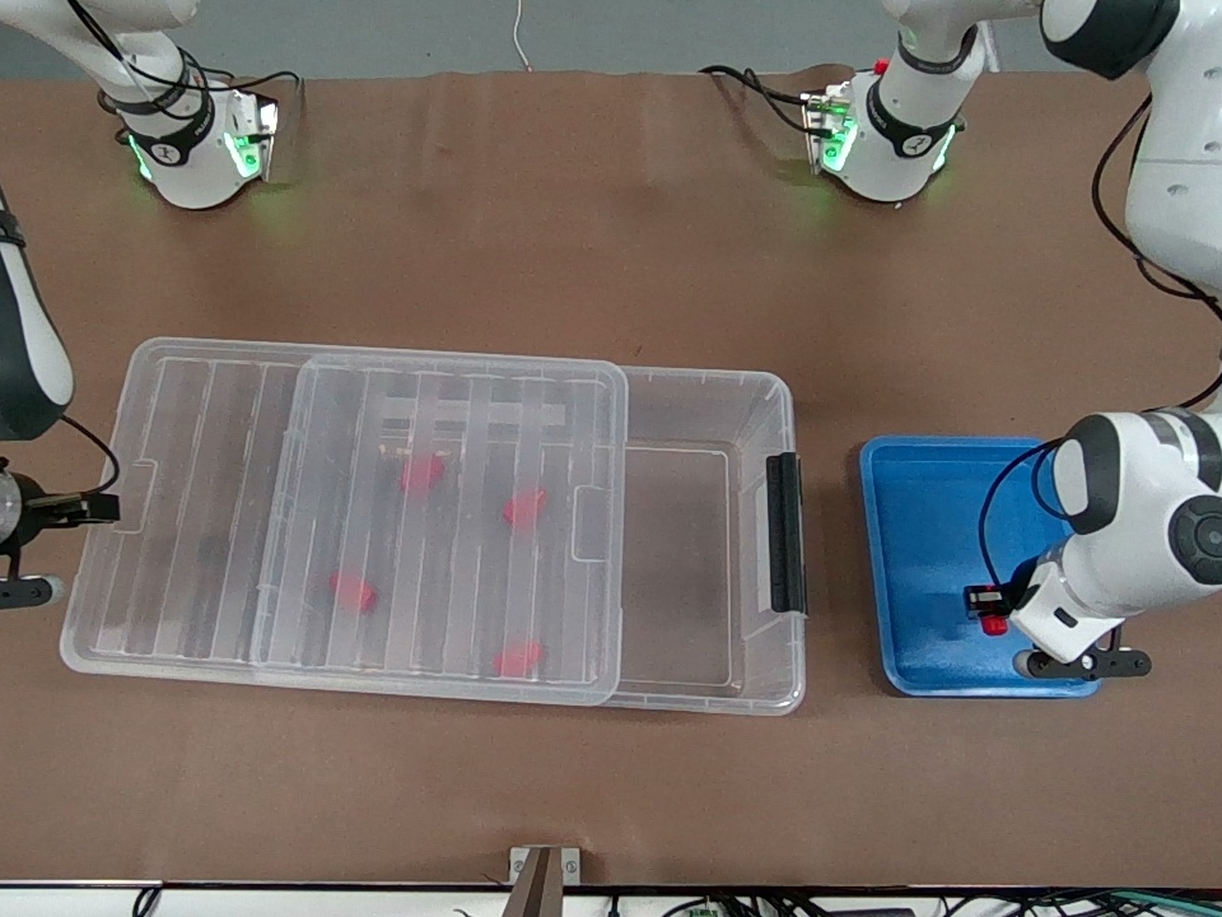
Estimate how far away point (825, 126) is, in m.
1.310
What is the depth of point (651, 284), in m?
1.243
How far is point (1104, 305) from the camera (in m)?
1.216
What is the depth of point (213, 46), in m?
2.489
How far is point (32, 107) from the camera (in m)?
1.374
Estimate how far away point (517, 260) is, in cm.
125.3
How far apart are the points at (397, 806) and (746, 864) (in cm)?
41.0
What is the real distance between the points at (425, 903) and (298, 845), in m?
0.163
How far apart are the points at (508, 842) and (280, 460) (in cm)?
51.5
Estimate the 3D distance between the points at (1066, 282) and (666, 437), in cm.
64.4
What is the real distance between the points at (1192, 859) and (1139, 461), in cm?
56.4
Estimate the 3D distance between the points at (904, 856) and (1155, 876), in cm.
27.7
